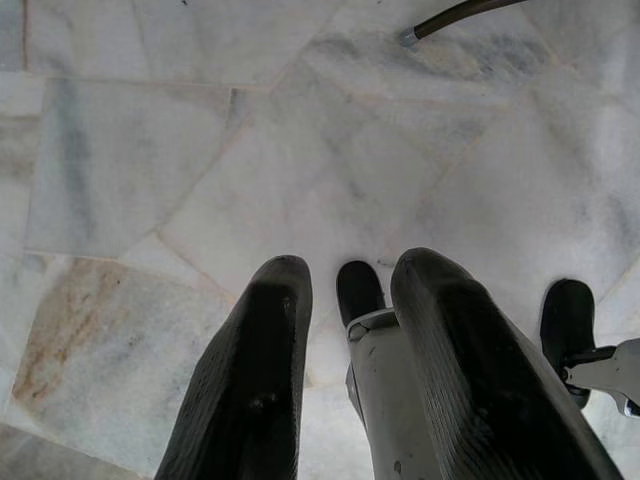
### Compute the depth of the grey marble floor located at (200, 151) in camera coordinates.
26.7 in.

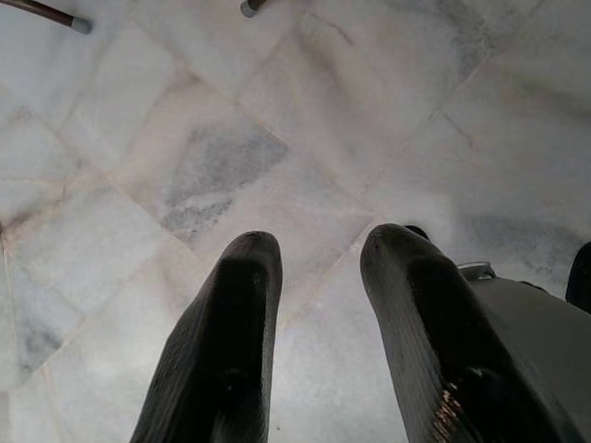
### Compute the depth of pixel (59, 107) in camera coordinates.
30.1 in.

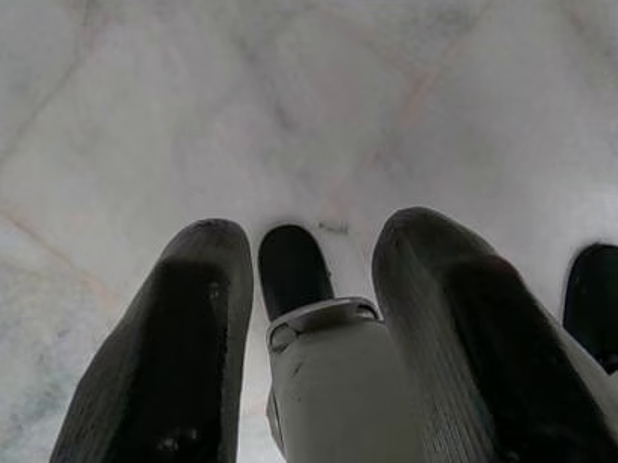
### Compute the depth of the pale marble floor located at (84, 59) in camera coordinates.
25.3 in.

